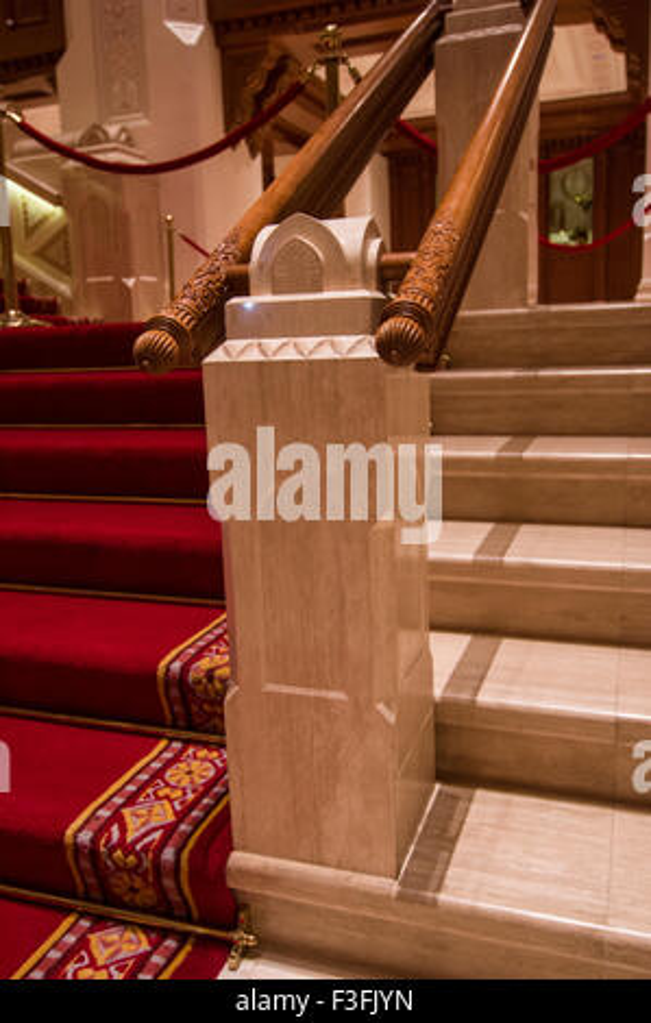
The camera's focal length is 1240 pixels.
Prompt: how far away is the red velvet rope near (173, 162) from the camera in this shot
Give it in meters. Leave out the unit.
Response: 5.24

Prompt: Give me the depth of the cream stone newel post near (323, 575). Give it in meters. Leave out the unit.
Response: 2.16

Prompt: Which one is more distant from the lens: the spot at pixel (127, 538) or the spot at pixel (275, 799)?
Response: spot at pixel (127, 538)

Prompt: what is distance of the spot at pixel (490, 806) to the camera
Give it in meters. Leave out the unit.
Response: 2.46

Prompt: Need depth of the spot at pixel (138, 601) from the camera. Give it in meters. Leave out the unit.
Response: 3.18

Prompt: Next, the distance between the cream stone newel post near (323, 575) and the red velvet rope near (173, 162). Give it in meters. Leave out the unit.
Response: 3.52

